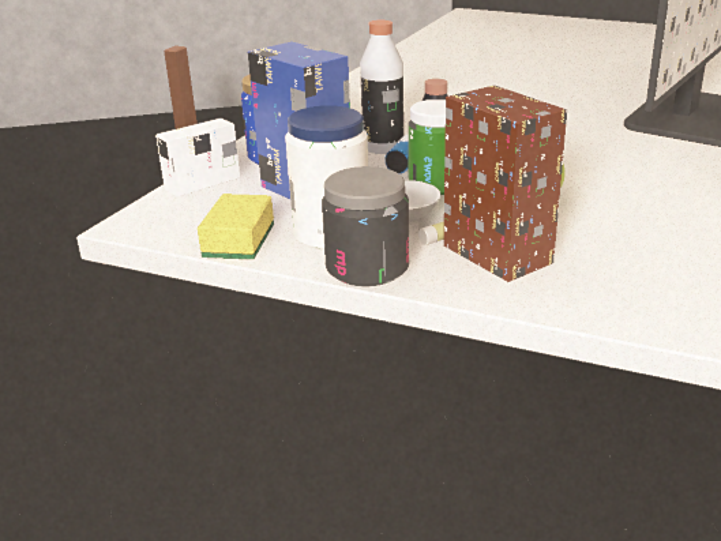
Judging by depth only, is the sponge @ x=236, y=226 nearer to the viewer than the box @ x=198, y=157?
Yes
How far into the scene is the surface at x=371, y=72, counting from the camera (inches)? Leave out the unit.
42.4
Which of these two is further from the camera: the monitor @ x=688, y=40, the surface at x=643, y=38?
surface at x=643, y=38
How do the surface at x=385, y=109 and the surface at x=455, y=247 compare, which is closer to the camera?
surface at x=455, y=247
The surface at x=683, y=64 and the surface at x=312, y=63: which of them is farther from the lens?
surface at x=683, y=64
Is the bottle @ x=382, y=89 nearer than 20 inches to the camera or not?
No
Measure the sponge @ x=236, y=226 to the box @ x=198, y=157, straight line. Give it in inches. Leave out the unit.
7.7
